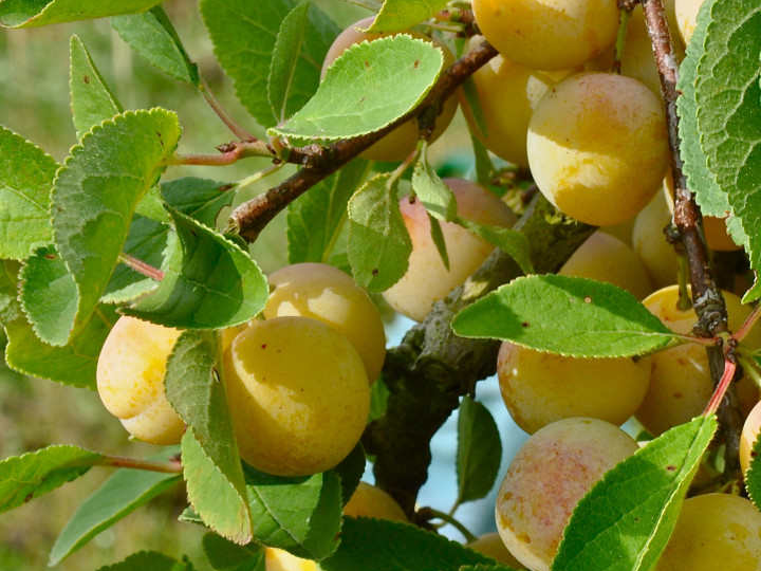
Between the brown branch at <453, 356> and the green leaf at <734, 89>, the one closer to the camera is the green leaf.
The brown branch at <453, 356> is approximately 2.1 centimeters in width.
